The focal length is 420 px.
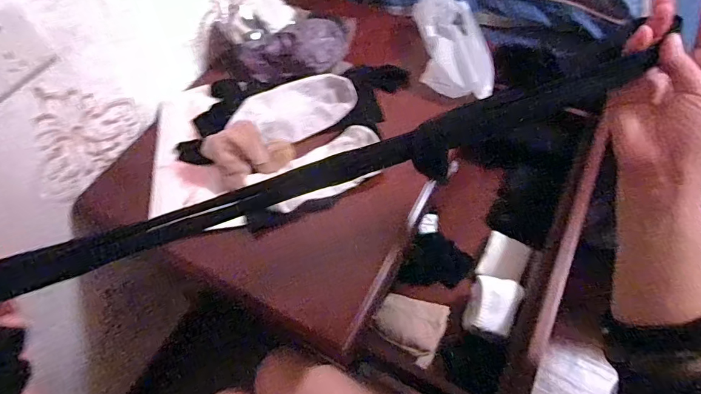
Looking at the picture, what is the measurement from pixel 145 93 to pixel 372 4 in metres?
0.474

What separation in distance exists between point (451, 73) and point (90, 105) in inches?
20.24

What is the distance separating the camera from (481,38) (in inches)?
27.22

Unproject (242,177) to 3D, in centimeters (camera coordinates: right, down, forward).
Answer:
(-14.4, -2.7, 57.2)

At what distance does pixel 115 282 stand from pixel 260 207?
0.391 meters

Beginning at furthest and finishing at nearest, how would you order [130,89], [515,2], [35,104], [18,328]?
[130,89] > [515,2] > [35,104] > [18,328]

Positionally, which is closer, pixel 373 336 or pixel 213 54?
pixel 373 336

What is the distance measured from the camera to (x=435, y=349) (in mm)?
567

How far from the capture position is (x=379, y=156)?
1.966 ft

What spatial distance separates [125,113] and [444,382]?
59.3 cm

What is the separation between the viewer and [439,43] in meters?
0.655

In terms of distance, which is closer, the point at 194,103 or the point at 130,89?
the point at 194,103

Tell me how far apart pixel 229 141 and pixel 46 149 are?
0.240 metres

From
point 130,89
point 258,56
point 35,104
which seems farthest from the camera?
point 130,89

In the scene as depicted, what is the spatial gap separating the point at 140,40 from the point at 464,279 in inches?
28.57

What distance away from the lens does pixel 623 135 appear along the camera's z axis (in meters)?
0.349

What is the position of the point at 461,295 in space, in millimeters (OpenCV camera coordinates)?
(176, 155, 662)

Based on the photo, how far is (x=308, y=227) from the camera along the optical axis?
59.3cm

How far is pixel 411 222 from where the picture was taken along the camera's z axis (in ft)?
1.946

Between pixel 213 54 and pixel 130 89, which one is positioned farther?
pixel 130 89

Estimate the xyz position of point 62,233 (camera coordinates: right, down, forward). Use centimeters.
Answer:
(-41.2, 5.2, 61.9)

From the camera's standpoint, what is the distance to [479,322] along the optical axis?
568mm

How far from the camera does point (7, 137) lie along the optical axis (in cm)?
52.2
